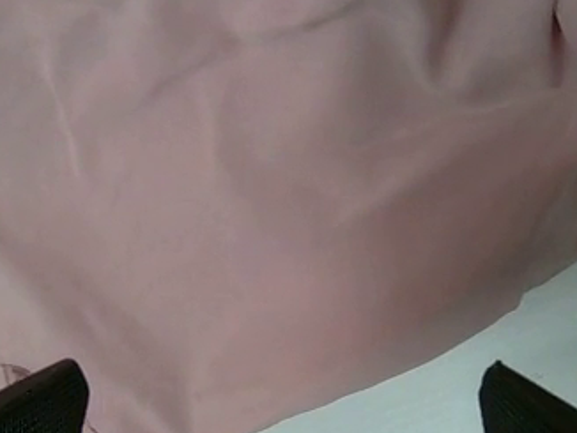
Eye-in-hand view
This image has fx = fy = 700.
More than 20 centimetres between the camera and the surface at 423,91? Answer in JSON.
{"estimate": false}
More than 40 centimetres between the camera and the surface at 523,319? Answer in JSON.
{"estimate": false}
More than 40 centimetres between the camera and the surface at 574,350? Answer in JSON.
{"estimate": false}
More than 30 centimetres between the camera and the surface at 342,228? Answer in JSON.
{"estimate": false}
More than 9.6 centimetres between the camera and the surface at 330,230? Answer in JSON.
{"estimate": true}
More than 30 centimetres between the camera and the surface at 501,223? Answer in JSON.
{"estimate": false}
